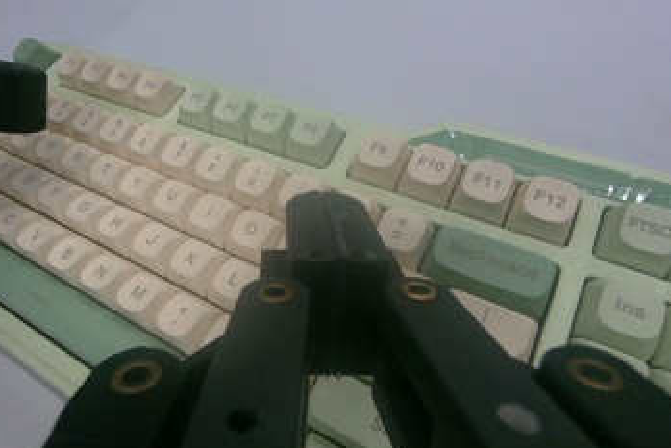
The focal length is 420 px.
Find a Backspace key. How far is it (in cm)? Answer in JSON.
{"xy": [491, 270], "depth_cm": 12.3}
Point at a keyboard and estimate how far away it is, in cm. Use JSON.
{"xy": [173, 193], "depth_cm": 16.3}
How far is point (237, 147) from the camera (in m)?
0.17
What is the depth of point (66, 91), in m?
0.22
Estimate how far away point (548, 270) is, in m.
0.12
